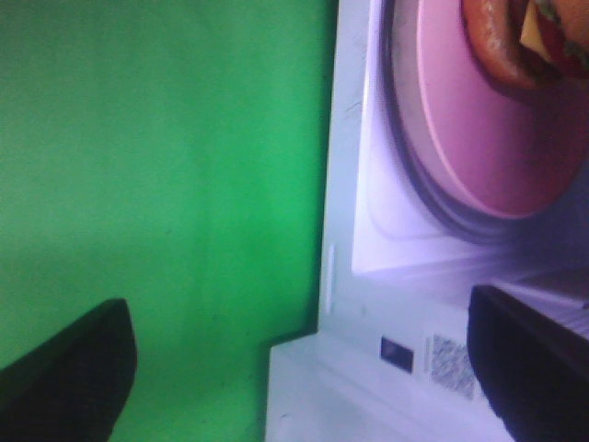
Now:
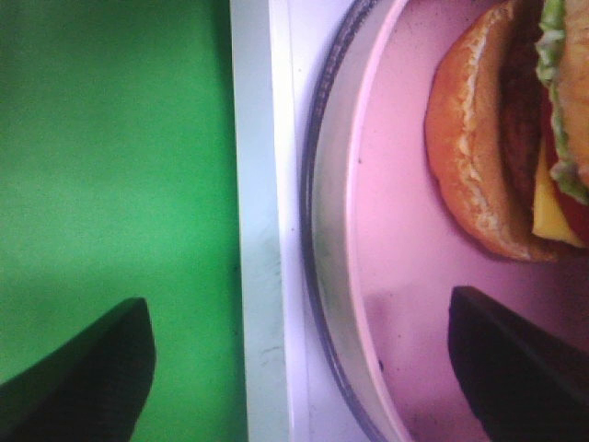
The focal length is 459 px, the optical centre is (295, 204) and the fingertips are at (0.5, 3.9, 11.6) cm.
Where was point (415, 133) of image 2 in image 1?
out of view
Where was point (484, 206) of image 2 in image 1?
[493, 31]
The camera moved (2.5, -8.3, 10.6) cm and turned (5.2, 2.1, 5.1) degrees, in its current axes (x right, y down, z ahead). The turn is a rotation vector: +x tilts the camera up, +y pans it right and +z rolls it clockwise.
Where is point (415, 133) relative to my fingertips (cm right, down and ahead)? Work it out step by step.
Same point in image 1: out of view, so can't triangulate
Depth by eye ≈ 17.5 cm
Right of the camera = (x - centre x) · depth / focal length = (415 - 295) · 17.5 / 459 = 4.6 cm
Down from the camera = (y - centre y) · depth / focal length = (133 - 204) · 17.5 / 459 = -2.7 cm
From the fingertips = (right, down, depth) - fingertips = (4.6, -2.7, 17.5) - (0.5, 3.9, 11.6) = (4.1, -6.6, 5.9) cm
Between the fingers? no
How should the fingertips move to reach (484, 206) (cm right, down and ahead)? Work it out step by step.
Same point in image 1: (493, 31)
Lens distortion: small
Without the rotation = (493, 31) rotated by (-5.2, -2.1, -5.1) degrees = (454, 64)
Disparity in y = 64 - 206 = -142 px
Pixels from centre = 64 - 204 = -140 px
Depth = (focal length · move down - pixels from centre · move ahead) / disparity = (459 · (-8.3) - (-140) · 10.6) / (-142) = (-3809.7 - (-1484)) / (-142) = -2325.7 / (-142) = 16.4 cm
Right of the camera = (x - centre x) · depth / focal length = (484 - 295) · 16.4 / 459 = 6.8 cm
Down from the camera = (y - centre y) · depth / focal length = (206 - 204) · 16.4 / 459 = 0.1 cm
From the fingertips = (right, down, depth) - fingertips = (6.8, 0.1, 16.4) - (0.5, 3.9, 11.6) = (6.3, -3.8, 4.8) cm
Between the fingers? no
